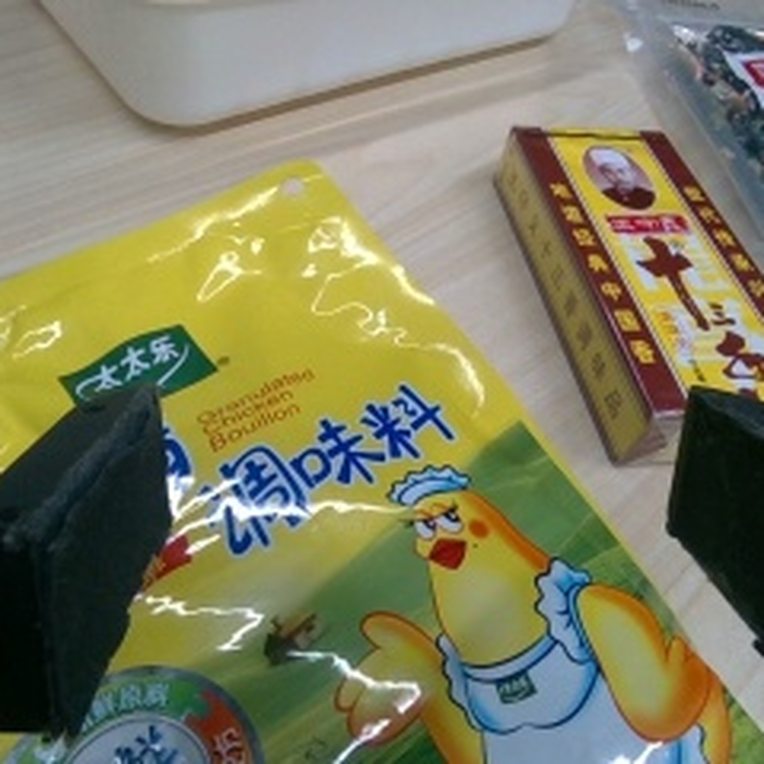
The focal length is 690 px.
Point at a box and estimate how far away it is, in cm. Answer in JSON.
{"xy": [670, 316], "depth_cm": 18.7}
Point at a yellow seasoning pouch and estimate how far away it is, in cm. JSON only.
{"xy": [399, 609], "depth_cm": 12.9}
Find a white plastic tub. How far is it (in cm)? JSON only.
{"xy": [208, 58], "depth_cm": 21.3}
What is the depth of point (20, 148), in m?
0.228
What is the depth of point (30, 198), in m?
0.214
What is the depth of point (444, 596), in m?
0.131
